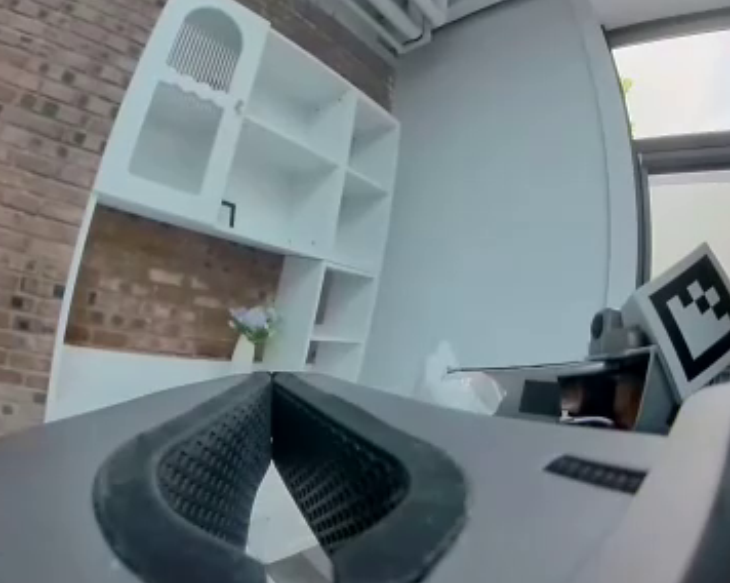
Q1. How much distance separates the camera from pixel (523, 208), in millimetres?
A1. Approx. 1258mm.

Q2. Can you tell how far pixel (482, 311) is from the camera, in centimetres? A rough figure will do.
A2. Approx. 134cm.

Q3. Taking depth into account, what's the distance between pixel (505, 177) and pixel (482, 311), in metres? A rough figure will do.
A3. Approx. 0.57m.

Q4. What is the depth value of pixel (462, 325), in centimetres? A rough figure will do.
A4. Approx. 138cm.

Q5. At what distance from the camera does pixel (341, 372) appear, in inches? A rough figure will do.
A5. Approx. 50in.

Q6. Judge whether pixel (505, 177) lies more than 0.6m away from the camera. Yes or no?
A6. Yes.

